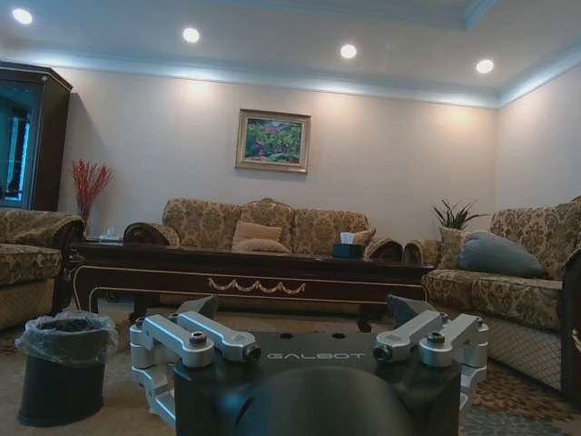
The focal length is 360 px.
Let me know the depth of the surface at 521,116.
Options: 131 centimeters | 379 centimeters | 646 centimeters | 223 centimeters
379 centimeters

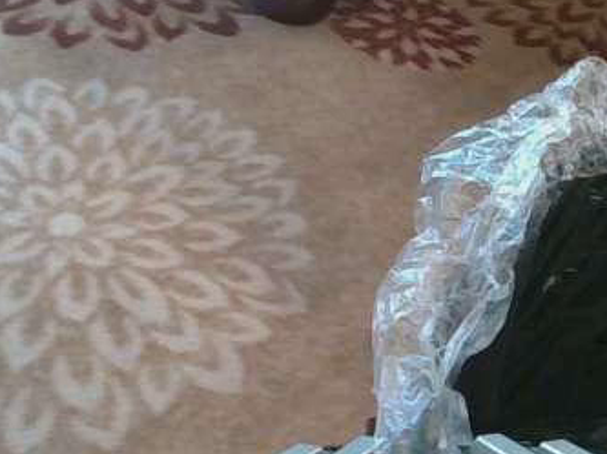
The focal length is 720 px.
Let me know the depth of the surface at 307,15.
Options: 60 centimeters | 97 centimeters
97 centimeters

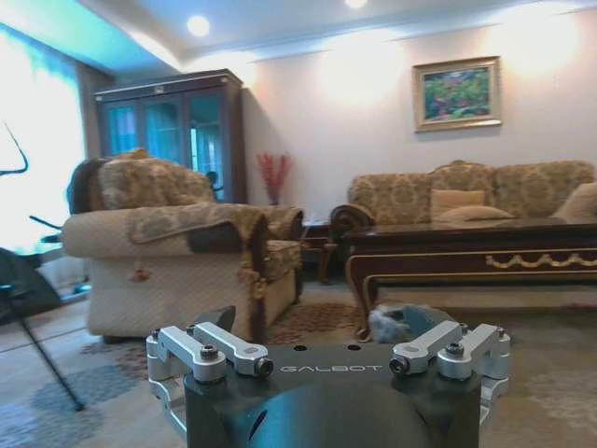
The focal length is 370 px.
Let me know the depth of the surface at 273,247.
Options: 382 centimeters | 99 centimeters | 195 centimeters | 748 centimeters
195 centimeters

